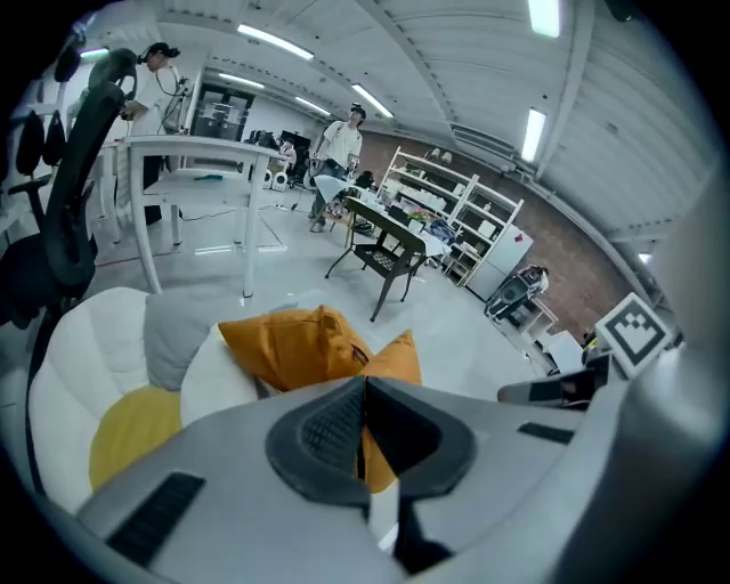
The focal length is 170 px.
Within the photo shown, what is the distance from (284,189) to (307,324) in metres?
4.308

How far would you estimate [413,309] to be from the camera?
64.11 inches

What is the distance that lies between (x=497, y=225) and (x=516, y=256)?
2.367ft

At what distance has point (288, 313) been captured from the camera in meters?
0.292

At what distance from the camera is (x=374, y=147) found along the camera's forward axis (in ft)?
14.074

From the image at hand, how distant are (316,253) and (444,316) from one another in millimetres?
1531

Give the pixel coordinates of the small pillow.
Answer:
[392, 354]

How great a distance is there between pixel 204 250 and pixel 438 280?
3.043 metres

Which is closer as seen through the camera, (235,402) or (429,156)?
(235,402)

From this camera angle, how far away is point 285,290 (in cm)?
111.5

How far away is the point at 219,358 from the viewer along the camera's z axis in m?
0.391

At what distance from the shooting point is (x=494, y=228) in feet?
8.954

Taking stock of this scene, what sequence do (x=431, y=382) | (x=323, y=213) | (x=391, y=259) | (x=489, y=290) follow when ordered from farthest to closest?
1. (x=489, y=290)
2. (x=323, y=213)
3. (x=391, y=259)
4. (x=431, y=382)

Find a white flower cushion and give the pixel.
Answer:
(91, 341)

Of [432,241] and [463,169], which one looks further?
[463,169]

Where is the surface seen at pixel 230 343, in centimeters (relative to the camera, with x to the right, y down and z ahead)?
(-30.8, 12.1, 33.4)

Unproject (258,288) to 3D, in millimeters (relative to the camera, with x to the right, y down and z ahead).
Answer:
(-685, -27, 1021)

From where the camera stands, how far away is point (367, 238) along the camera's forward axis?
289.4 cm

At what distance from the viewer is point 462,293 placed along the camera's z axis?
2808mm
